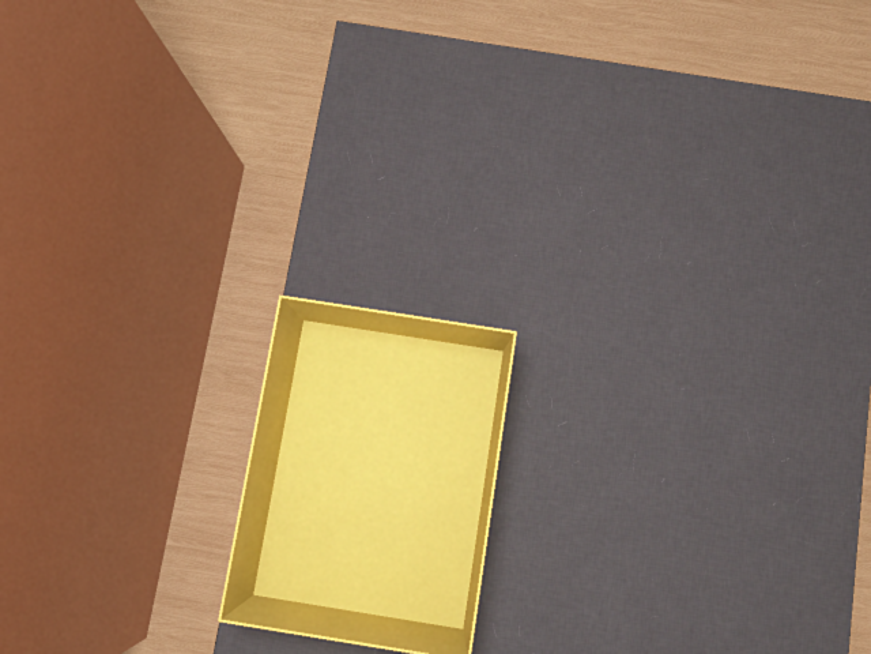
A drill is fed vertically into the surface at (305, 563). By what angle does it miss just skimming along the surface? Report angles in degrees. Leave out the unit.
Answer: 90
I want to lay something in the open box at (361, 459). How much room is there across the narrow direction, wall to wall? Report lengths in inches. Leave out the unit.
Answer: 11.1
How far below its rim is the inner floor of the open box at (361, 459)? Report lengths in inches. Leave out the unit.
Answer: 6.6
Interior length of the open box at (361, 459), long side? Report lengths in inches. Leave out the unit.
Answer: 14.8
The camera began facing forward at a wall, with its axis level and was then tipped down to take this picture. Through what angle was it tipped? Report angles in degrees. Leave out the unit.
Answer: 81
